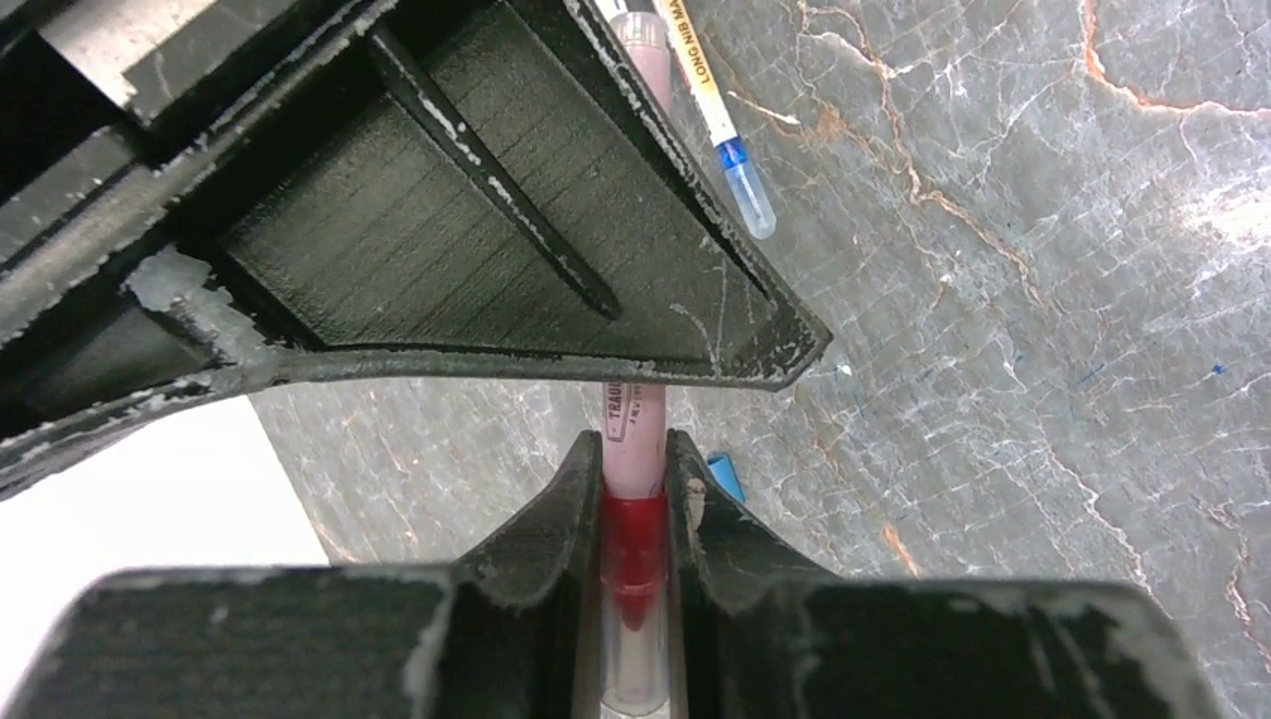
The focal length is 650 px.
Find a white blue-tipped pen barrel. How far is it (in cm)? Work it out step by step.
Location: (739, 168)
Edge pixels: (726, 140), (767, 235)
Size in pixels = √((767 - 726)² + (235 - 140)²) = 103 px
Actual size ≈ 4.4 cm
Distance from the camera = focal length · actual size / size in pixels = 650 · 4.4 / 103 = 27.8 cm
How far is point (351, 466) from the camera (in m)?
0.538
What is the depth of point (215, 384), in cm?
7.7
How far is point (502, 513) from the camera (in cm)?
45.5
